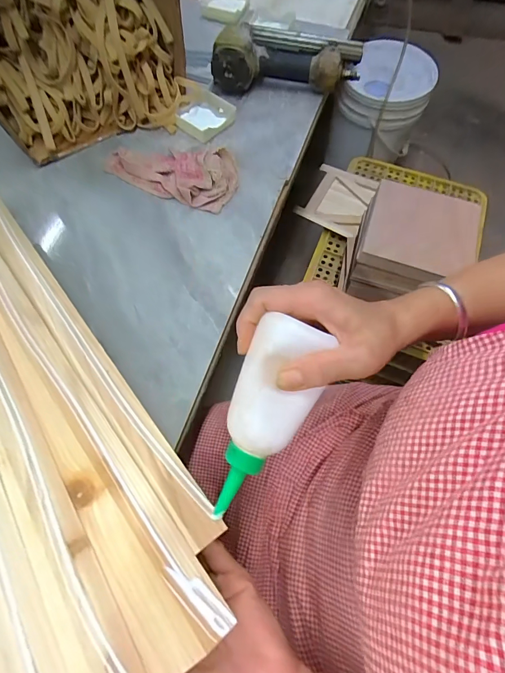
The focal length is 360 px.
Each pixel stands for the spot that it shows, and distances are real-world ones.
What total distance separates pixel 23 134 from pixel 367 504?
0.612 m

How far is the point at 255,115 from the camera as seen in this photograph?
1.816 ft

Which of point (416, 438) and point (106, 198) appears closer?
point (416, 438)

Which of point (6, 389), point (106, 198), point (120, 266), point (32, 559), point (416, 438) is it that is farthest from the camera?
point (106, 198)

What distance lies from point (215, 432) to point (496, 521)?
0.372 metres

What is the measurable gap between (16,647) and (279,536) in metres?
0.244

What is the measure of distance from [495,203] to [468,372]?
1783 mm

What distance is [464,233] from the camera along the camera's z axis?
0.599m

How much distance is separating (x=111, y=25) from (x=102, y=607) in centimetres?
60.9

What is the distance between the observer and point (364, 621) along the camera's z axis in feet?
0.606

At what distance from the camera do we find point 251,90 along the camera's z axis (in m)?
0.570

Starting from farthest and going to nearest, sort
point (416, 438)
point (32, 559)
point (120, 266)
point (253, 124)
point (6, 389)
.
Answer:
point (253, 124)
point (120, 266)
point (6, 389)
point (32, 559)
point (416, 438)

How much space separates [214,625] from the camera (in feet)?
0.749

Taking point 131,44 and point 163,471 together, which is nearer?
point 163,471

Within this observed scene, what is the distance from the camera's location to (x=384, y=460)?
0.738 feet

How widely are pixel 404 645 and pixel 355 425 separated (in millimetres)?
262

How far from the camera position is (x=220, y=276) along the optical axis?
1.411 feet

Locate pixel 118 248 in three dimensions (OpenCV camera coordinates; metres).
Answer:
(-0.166, -0.109, 0.442)

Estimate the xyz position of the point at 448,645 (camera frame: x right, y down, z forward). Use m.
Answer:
(0.072, 0.113, 0.131)

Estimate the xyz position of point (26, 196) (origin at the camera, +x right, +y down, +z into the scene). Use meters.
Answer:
(-0.302, -0.187, 0.478)

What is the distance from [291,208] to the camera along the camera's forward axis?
3.058 feet

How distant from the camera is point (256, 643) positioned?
0.814 feet

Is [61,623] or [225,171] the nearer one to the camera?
[61,623]
